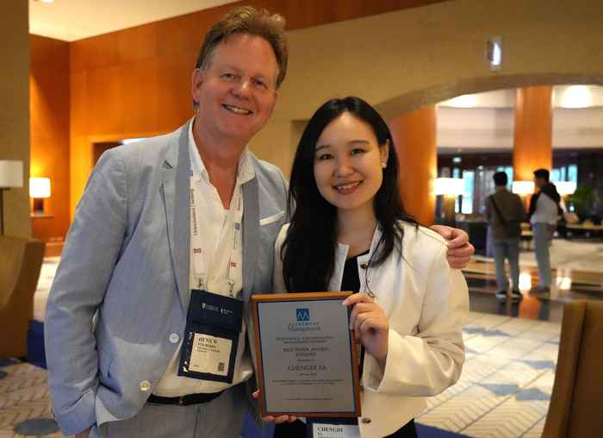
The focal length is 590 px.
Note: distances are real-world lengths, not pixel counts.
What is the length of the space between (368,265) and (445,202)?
508 inches

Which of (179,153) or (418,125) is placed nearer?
(179,153)

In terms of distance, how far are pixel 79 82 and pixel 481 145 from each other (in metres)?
15.1

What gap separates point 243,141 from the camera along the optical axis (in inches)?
70.9

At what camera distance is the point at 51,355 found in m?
1.65

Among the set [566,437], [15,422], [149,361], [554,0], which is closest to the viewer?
[149,361]

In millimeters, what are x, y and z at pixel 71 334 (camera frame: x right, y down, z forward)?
(-633, 318, 1622)

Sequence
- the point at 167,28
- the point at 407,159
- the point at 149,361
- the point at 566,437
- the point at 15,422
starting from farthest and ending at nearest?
the point at 407,159, the point at 167,28, the point at 15,422, the point at 566,437, the point at 149,361

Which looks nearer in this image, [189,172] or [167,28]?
[189,172]

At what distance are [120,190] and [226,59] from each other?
486 millimetres

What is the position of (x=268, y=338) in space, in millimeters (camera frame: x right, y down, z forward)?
(-90, 323, 1598)

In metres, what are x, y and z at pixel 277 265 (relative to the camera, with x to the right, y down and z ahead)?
(-0.08, 0.15, 1.87)

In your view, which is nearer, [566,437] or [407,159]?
[566,437]

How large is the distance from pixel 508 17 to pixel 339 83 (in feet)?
6.89

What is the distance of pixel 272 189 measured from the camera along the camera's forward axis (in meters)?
2.00

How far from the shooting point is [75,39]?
37.3 feet

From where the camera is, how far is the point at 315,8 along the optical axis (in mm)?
7527

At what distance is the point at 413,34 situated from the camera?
266 inches

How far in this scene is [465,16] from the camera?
6.41 m

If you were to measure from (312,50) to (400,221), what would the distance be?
615 cm

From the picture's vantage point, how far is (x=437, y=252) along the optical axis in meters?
1.66

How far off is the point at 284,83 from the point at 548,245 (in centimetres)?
485

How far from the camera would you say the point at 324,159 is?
5.64 ft
